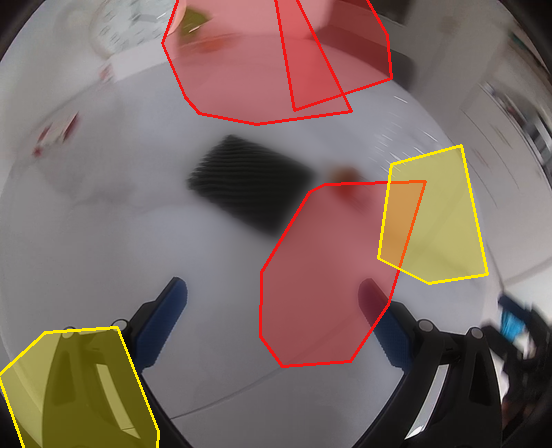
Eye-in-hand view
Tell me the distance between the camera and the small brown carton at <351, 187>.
Roughly 25.0 centimetres
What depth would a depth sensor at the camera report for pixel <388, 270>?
Roughly 22.3 centimetres
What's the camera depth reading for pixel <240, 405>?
Roughly 14.7 centimetres
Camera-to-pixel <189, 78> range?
Roughly 34.8 centimetres
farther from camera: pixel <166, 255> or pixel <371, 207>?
Pixel <371, 207>
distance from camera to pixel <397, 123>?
Roughly 36.9 centimetres
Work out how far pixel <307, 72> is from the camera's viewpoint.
Roughly 40.9 centimetres
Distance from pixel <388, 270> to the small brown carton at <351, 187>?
Roughly 11.2 centimetres
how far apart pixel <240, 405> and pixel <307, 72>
Roughly 61.0 centimetres
